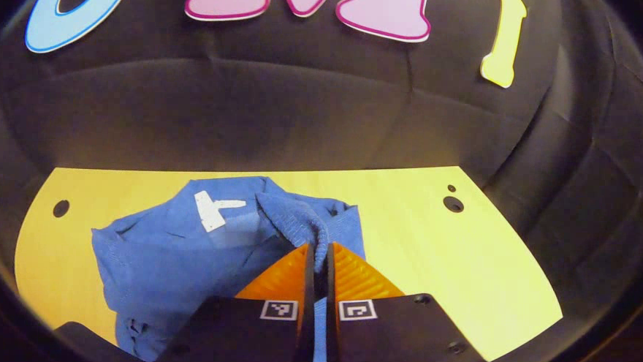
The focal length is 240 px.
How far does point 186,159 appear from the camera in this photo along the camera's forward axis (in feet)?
1.225

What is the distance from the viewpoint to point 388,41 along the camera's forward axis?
0.261 m

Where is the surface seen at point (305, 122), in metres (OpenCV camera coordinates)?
(-0.027, -0.107, 0.364)

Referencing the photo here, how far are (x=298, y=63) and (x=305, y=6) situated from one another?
9.3 cm

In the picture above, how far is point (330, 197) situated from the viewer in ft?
1.320

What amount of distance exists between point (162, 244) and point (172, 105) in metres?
0.231

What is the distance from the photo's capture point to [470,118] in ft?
1.349

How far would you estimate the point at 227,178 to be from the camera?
0.378 metres

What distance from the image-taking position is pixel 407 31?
0.248 metres

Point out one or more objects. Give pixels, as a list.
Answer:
- sleeve cuff (297, 222)

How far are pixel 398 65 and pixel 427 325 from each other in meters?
0.352

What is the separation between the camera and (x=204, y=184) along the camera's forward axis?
361mm

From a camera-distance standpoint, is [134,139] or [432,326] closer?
[432,326]

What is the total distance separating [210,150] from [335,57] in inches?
10.55

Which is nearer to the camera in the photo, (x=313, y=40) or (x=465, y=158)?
(x=313, y=40)

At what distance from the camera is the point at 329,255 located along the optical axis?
5.01 inches

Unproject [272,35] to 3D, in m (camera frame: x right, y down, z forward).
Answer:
(-0.062, -0.207, 0.236)

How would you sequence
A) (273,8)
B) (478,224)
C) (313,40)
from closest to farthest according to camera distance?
1. (273,8)
2. (313,40)
3. (478,224)
